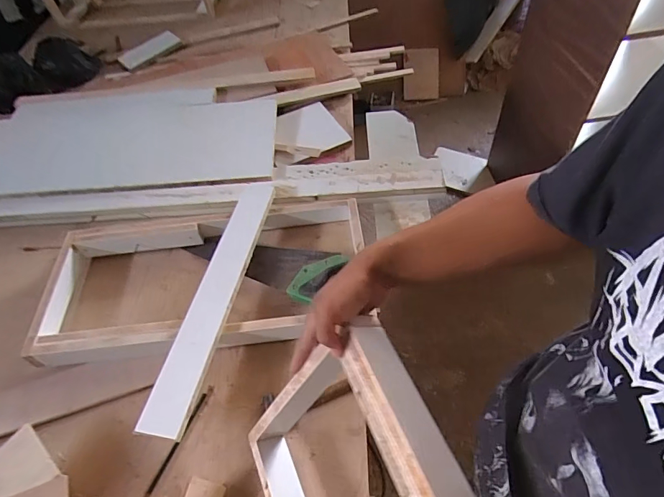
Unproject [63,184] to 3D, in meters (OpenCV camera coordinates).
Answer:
(-0.787, -0.188, 1.227)

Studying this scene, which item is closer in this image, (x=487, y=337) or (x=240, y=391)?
(x=240, y=391)

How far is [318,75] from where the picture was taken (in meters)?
1.157

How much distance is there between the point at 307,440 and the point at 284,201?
473 mm

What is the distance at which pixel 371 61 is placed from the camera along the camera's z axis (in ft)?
3.901

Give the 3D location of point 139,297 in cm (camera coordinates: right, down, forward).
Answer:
(-37.3, 9.5, 81.2)

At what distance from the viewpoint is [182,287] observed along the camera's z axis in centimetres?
83.2

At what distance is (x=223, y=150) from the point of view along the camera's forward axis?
1171 millimetres

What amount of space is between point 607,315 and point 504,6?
7.197 feet

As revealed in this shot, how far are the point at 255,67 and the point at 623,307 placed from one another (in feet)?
3.557

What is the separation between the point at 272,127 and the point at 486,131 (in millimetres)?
1301

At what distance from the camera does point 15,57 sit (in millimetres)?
1230

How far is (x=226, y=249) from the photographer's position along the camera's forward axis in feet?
2.633

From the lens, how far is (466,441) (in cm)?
124.2

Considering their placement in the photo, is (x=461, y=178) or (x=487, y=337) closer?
(x=487, y=337)

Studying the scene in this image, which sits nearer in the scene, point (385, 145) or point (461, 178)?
point (385, 145)

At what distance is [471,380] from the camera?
1409 mm

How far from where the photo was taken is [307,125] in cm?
110.3

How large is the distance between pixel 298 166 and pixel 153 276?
15.49 inches

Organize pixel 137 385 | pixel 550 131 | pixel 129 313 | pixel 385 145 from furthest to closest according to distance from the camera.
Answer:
1. pixel 550 131
2. pixel 385 145
3. pixel 129 313
4. pixel 137 385

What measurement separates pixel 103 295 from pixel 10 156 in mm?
654

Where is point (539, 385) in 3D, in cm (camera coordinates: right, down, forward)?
(22.0, 14.5, 44.4)

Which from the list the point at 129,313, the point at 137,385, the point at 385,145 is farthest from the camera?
the point at 385,145
